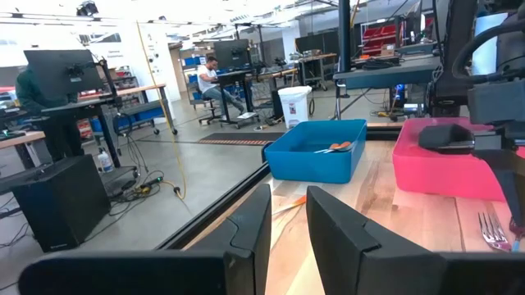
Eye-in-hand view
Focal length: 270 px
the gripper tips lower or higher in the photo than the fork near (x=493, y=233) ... higher
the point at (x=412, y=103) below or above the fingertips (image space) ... above
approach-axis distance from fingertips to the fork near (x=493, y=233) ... 18.2 cm
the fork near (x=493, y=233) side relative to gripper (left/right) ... right
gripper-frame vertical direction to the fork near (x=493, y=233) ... down
